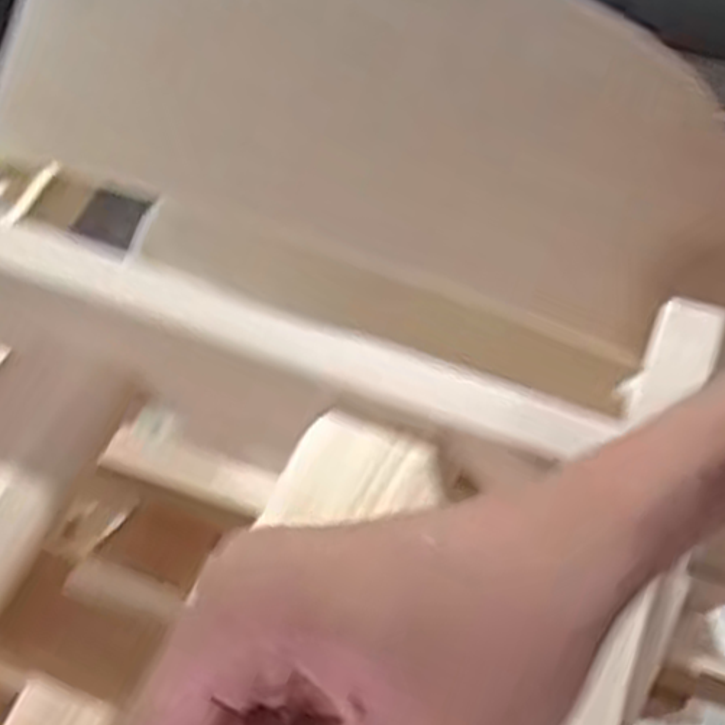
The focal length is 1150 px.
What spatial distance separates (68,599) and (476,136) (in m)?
0.334

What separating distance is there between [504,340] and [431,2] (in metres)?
0.173

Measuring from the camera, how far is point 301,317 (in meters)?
0.612

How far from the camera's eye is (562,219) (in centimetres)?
58.5

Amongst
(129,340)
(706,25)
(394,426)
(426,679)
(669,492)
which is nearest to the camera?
(426,679)

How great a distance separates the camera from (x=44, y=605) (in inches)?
24.72

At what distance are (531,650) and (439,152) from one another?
0.400 meters

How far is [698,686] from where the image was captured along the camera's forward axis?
29.24 inches

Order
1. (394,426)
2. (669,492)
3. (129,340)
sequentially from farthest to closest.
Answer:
(129,340)
(394,426)
(669,492)

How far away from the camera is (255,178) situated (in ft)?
2.011

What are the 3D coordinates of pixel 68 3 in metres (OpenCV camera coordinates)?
(-0.166, -0.203, 0.678)

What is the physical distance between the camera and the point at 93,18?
0.655 m

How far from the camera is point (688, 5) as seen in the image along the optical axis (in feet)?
4.853

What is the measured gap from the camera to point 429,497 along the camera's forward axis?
1.886 ft

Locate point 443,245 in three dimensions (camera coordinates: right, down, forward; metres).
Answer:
(0.042, -0.060, 0.595)

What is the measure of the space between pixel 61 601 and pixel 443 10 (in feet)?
1.227

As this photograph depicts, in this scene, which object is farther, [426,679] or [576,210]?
[576,210]

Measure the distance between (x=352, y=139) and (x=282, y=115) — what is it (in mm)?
40

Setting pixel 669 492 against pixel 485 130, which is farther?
pixel 485 130

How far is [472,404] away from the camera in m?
0.568

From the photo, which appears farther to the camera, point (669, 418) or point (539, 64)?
point (539, 64)

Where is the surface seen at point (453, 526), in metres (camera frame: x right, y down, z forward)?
(0.019, 0.035, 0.243)

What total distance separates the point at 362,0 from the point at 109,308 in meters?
0.207
